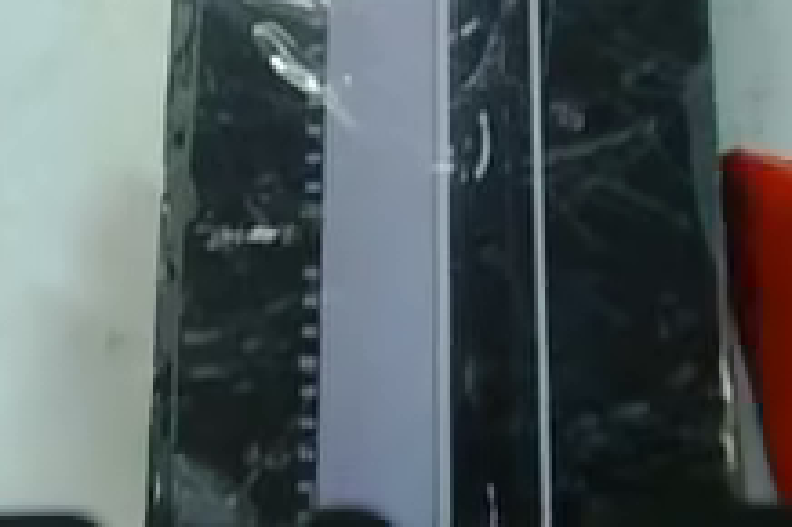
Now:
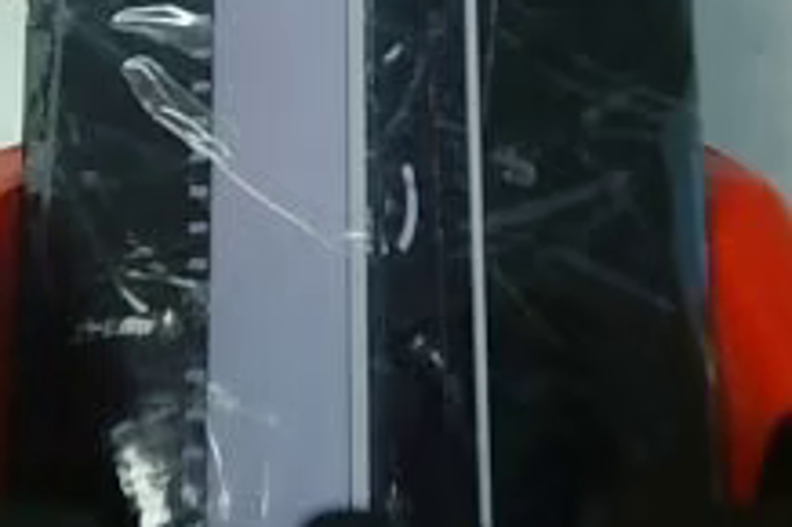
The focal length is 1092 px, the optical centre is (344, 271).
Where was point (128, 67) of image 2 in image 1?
moved
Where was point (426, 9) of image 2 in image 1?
moved
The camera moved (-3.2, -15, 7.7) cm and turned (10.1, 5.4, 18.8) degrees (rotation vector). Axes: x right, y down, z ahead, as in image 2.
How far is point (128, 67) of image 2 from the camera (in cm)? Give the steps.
Same point in image 1: it moved, so can't triangulate
Depth ≈ 10.5 cm
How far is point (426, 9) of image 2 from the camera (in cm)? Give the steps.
Same point in image 1: it moved, so can't triangulate
Depth ≈ 10.0 cm
